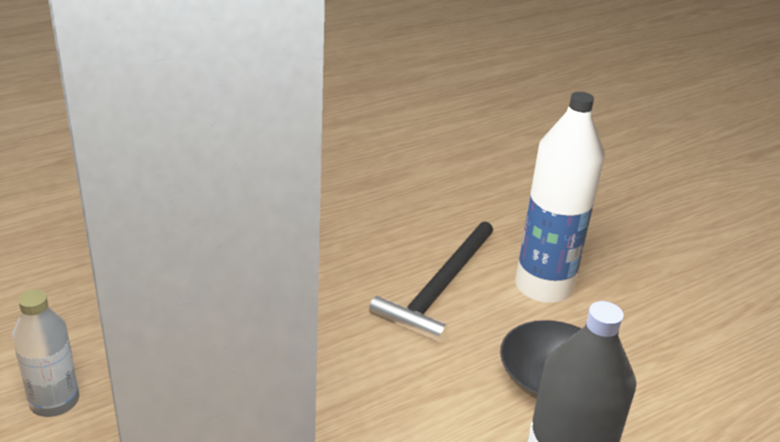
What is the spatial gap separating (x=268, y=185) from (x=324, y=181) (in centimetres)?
83.4

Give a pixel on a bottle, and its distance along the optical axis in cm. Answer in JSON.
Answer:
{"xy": [560, 203], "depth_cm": 121.9}

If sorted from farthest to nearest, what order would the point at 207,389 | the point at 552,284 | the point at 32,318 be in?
the point at 552,284, the point at 32,318, the point at 207,389

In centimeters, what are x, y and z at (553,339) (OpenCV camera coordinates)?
(22.0, 16.0, 122.1)

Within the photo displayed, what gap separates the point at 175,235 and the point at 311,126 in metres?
0.145

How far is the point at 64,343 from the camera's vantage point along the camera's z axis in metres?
1.046

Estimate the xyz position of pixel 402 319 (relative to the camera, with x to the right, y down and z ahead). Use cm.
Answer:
(1.7, 13.5, 123.7)

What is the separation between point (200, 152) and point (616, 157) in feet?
3.734

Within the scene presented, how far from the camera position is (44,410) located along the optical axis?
1.075 metres

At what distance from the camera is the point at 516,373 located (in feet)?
3.862

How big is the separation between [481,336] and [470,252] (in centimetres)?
16.6

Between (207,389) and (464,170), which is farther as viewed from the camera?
(464,170)

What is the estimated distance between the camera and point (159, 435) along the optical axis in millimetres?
852

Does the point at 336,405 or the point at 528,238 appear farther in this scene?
the point at 528,238

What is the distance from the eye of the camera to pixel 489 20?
217.1cm

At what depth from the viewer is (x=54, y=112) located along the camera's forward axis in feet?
5.512

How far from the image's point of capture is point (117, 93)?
647mm

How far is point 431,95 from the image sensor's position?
1.832 meters
